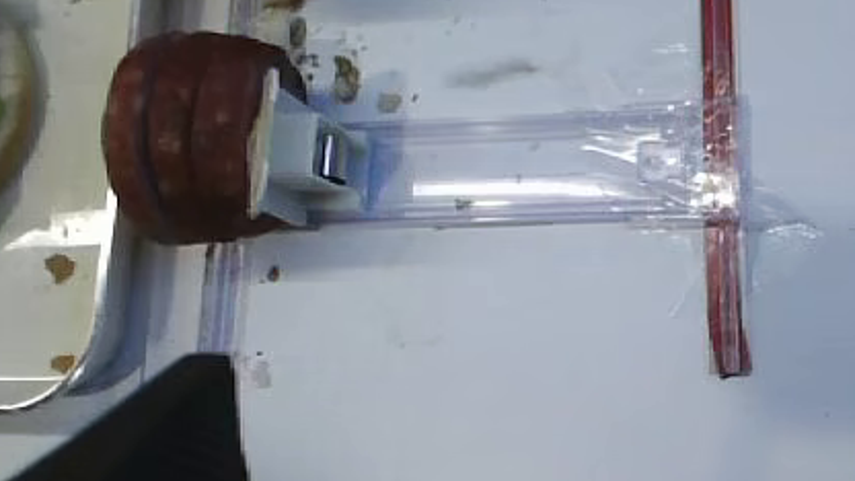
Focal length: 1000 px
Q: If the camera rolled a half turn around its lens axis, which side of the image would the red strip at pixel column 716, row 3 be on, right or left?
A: Left
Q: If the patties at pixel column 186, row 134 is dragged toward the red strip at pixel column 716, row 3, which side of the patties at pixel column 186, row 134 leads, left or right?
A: Right
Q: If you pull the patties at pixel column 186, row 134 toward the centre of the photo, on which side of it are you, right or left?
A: Right
